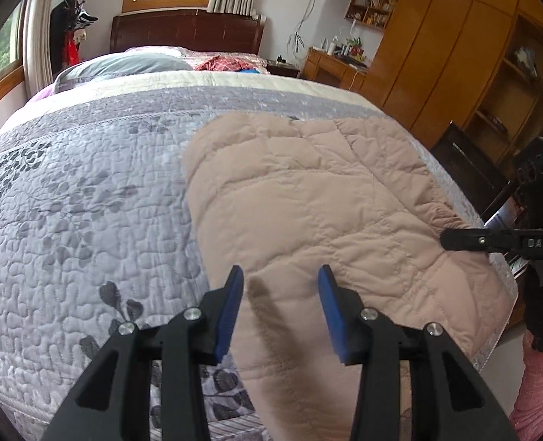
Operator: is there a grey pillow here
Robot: Yep
